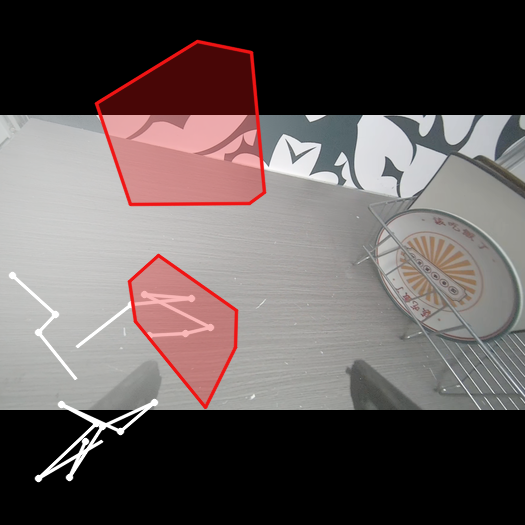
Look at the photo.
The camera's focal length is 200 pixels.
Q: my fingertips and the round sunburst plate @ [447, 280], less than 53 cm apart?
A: Yep
